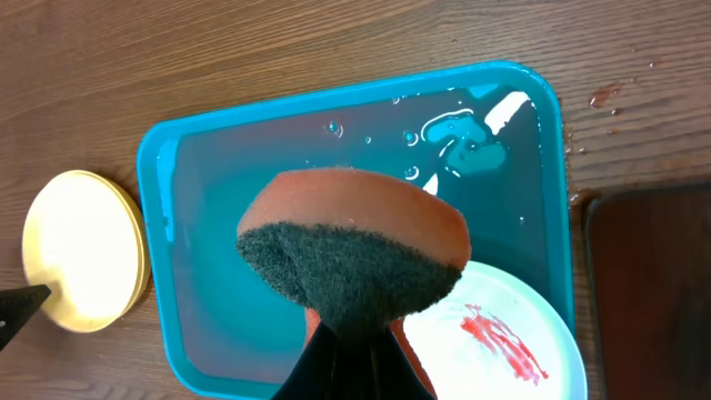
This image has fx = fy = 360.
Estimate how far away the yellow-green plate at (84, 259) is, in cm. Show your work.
Real size ≈ 19.5 cm
Edges: (73, 171), (95, 330)
Apparent size = √((95 - 73)² + (330 - 171)²) = 161 px
Distance from the camera = focal length × real size / apparent size = 360 × 19.5 / 161 = 43.6 cm
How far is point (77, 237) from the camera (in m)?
0.456
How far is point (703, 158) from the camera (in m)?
0.250
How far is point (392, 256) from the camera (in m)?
0.076
